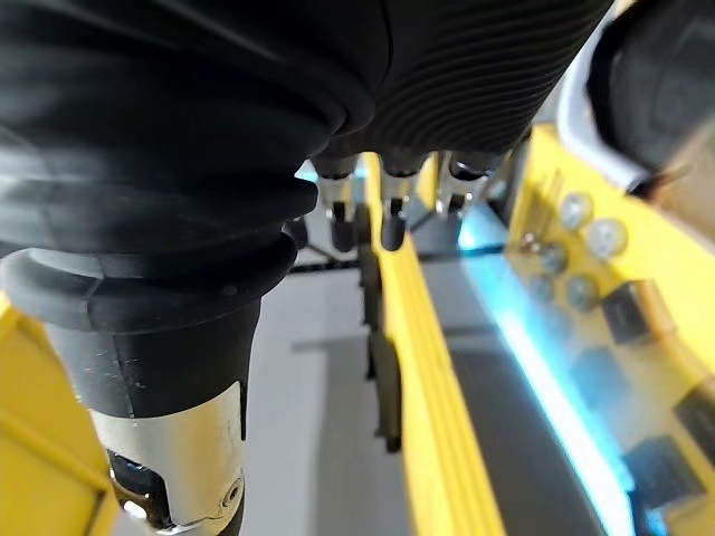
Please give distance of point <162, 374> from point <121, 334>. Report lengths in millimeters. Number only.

12

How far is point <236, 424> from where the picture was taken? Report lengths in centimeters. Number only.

8.0

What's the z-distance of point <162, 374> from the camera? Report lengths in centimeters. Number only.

6.2

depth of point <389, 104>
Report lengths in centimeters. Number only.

7.1

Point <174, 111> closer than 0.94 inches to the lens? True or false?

false

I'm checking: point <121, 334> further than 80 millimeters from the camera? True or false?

false

